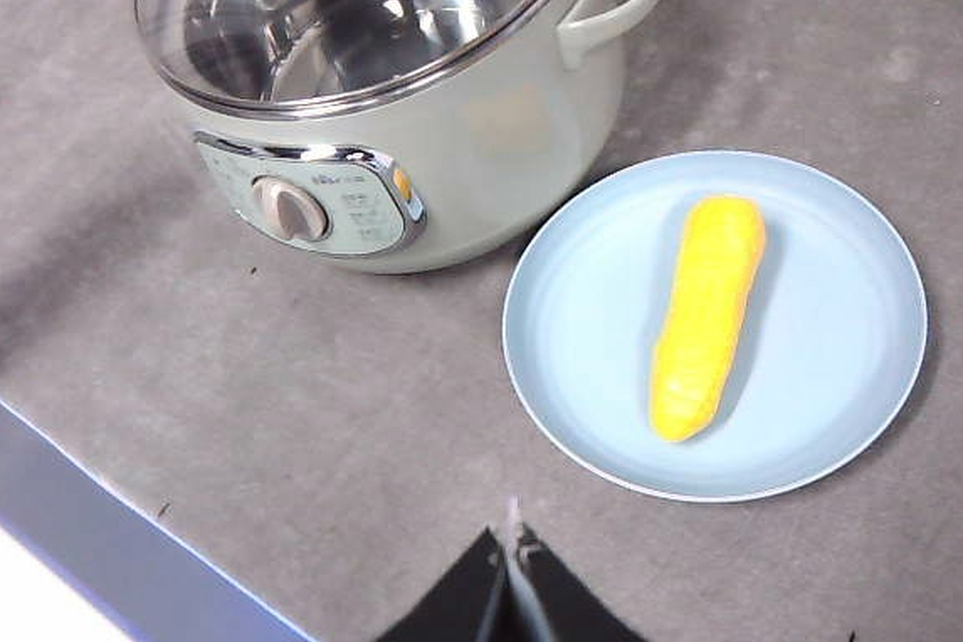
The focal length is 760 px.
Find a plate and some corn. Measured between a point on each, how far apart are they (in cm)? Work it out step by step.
Plate: pixel (849, 318), depth ≈ 37.2 cm
Corn: pixel (710, 310), depth ≈ 35.7 cm
Gap across the image ≈ 7.2 cm
Depth gap = 37.2 - 35.7 = 1.5 cm
Straight-line distance = √(gap across the image² + depth gap²) = √(7.2² + 1.5²) = 7.4 cm
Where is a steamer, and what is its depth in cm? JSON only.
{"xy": [380, 123], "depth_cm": 33.2}
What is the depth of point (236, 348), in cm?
45.3
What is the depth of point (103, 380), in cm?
46.3
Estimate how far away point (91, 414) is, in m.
0.453
